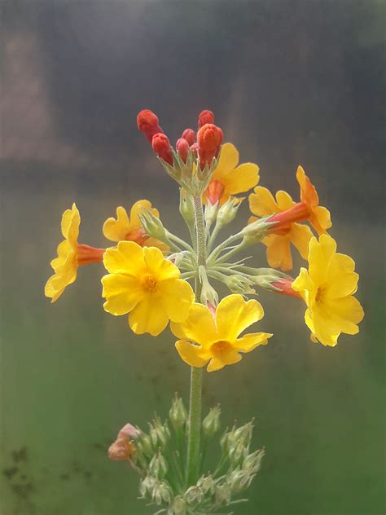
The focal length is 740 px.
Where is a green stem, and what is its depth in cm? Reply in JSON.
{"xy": [194, 370], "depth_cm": 18.5}
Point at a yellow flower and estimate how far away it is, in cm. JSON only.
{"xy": [329, 292], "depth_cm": 17.1}
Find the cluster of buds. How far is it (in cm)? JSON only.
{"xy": [172, 468], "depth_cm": 19.7}
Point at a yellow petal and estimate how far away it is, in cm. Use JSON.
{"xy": [236, 316], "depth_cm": 15.9}
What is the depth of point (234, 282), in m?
0.177
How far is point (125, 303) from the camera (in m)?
0.165
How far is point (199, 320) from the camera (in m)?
0.159
